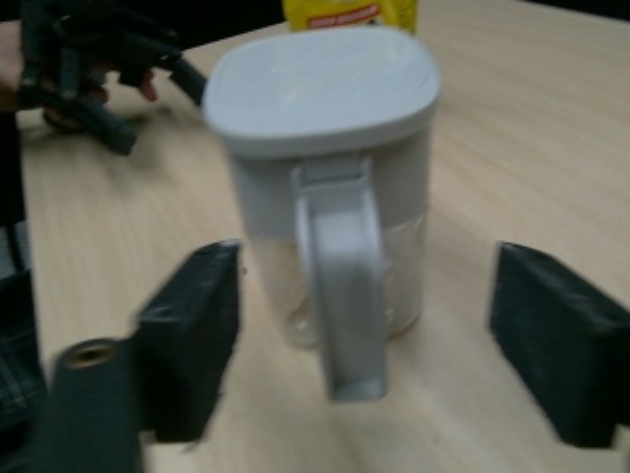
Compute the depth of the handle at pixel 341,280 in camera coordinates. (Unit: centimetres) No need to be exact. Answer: ~13 cm
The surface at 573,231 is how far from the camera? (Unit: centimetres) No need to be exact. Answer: ~23 cm
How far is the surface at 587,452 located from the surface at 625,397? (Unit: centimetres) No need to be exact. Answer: ~11 cm
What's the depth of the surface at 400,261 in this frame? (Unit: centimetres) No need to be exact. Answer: ~16 cm
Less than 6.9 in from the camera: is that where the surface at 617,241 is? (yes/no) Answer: no
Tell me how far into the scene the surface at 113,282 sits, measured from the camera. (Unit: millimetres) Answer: ~244 mm
